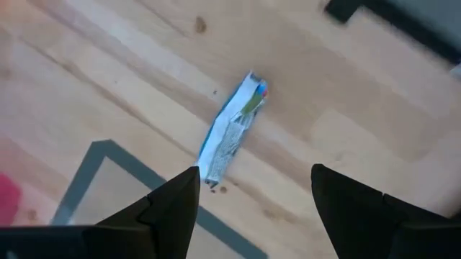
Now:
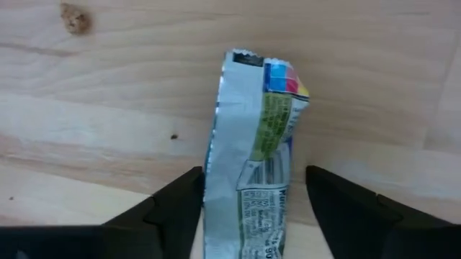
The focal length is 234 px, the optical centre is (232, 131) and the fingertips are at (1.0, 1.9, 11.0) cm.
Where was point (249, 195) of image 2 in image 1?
[232, 125]
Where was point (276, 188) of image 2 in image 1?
[243, 128]
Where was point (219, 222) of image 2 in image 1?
[217, 132]
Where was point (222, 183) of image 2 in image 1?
[226, 117]
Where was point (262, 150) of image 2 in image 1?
[245, 110]
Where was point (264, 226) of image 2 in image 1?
[232, 139]
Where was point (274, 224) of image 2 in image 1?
[236, 141]
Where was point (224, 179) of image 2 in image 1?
[226, 115]
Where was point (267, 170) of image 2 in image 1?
[243, 119]
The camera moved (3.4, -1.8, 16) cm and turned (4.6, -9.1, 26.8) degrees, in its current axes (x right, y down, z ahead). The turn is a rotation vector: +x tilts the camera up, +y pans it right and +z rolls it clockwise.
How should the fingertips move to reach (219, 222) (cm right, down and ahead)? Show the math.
Same point in image 1: (217, 132)
Lens distortion: small
Without the rotation = (217, 132) rotated by (-4.6, 9.1, -26.8) degrees = (259, 148)
Parallax in y = 148 - 222 = -74 px
Pixels from centre = 148 - 131 = 17 px
Depth = (focal length * move down - pixels from centre * move ahead) / parallax = (234 * (-1.8) - 17 * 16) / (-74) = (-421.2 - 272) / (-74) = -693.2 / (-74) = 9.4 cm
Right of the camera = (x - centre x) * depth / focal length = (219 - 232) * 9.4 / 234 = -0.5 cm
Down from the camera = (y - centre y) * depth / focal length = (222 - 131) * 9.4 / 234 = 3.7 cm
Offset = (right, down, depth) - fingertips = (-0.5, 3.7, 9.4) - (1.0, 1.9, 11.0) = (-1.5, 1.8, -1.6) cm
If I closed now, would that point be between the fingertips? maybe
